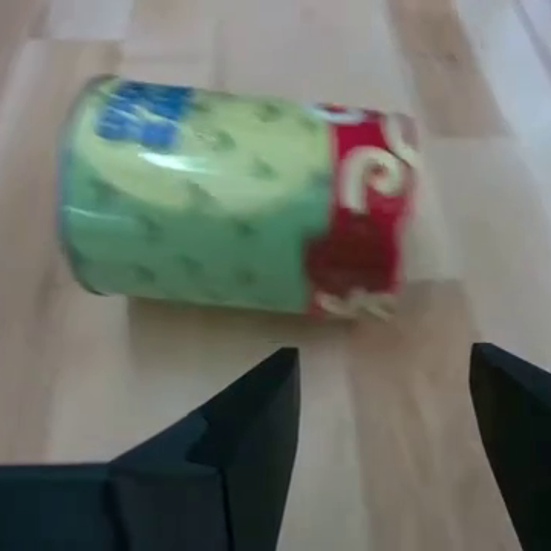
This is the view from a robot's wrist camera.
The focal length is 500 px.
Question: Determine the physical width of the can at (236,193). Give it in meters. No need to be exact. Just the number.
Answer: 0.06

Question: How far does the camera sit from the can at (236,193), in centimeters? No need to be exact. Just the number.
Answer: 12

